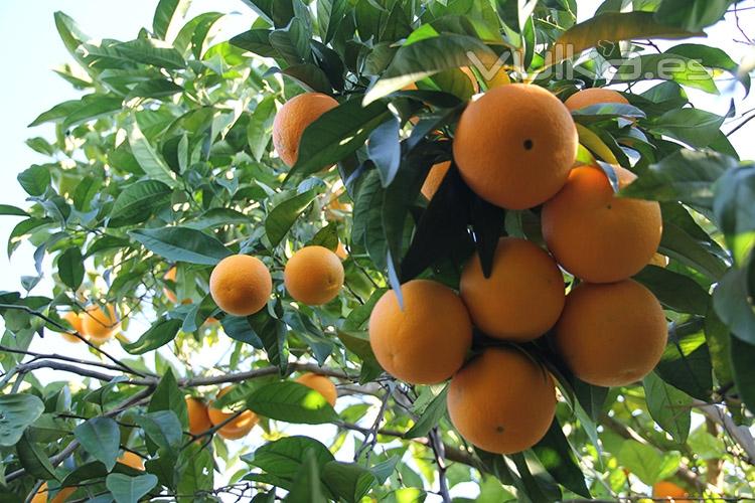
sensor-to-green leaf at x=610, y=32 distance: 0.723m
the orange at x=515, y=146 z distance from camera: 0.647m
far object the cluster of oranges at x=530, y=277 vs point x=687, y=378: point x=687, y=378
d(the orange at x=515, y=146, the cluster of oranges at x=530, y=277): 0.083m
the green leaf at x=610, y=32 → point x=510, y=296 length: 0.200m
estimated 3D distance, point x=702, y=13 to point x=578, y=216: 0.141m
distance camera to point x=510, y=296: 0.662m
